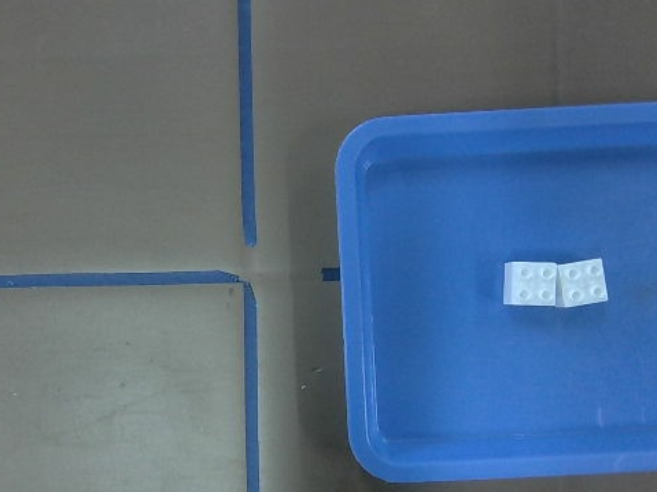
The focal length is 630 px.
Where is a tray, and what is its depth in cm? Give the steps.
Position in the image: (471, 385)
Edge pixels: (520, 110), (537, 474)
Apparent span = √((537 - 520)² + (474 - 110)²) = 364 px
Actual span ≈ 26.5 cm
Distance = focal length × actual span / apparent span = 630 × 26.5 / 364 = 45.9 cm
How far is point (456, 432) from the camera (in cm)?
49.2
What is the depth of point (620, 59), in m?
0.483
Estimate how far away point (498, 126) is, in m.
0.458
